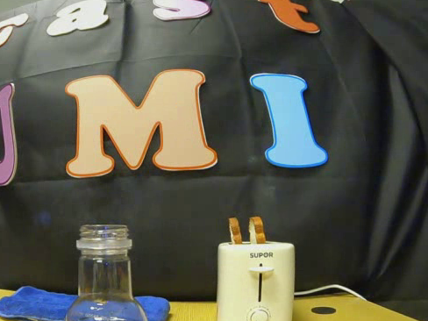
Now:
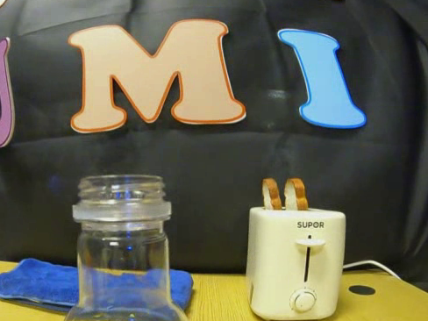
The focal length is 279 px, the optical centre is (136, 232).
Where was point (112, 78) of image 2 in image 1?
[102, 127]
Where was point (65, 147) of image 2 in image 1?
[60, 189]
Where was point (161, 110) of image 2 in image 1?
[144, 158]
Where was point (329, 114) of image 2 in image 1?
[292, 155]
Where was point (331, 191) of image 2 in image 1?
[293, 226]
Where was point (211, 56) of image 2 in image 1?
[189, 106]
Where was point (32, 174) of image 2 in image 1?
[29, 211]
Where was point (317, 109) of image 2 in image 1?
[282, 151]
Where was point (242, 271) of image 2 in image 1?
[214, 298]
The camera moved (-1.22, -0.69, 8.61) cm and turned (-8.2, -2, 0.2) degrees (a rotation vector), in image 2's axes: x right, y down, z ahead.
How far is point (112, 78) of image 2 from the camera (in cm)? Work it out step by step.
Same point in image 1: (102, 127)
Lens distortion: too large to triangulate
Depth by eye ~ 53.0 cm
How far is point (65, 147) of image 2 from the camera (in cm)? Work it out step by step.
Same point in image 1: (60, 189)
Lens distortion: too large to triangulate
Depth by eye ~ 60.2 cm
